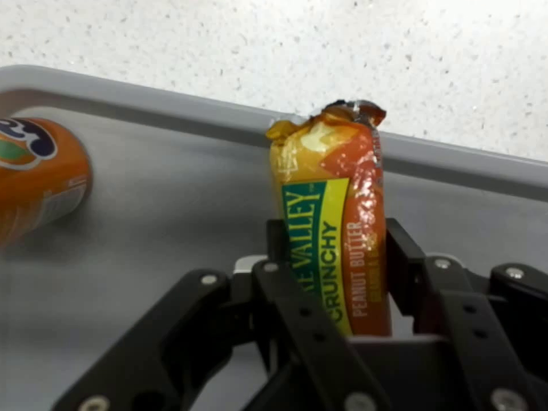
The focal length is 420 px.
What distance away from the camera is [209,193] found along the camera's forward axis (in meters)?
0.227

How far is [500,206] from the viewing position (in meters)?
0.221

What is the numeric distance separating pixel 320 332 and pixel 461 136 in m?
0.165

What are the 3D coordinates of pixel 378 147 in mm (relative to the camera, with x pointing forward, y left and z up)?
(151, -37, 21)

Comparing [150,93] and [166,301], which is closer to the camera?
[166,301]

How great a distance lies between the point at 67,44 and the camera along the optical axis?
0.718ft

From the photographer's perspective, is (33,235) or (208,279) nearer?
(208,279)

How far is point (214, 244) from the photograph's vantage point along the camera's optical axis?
232 mm

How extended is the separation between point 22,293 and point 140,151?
0.113 meters

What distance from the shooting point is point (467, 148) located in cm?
21.4

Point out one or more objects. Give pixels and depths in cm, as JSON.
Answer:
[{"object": "snack bar", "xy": [336, 219], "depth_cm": 14.9}]

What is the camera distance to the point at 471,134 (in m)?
0.218

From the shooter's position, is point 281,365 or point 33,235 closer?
point 281,365

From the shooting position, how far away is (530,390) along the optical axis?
74mm

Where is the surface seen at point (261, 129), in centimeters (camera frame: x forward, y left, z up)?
(20.5, 0.6, 3.7)

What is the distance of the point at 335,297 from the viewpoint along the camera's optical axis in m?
0.154

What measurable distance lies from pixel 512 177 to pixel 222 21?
167 mm

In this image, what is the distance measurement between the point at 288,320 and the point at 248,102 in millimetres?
150
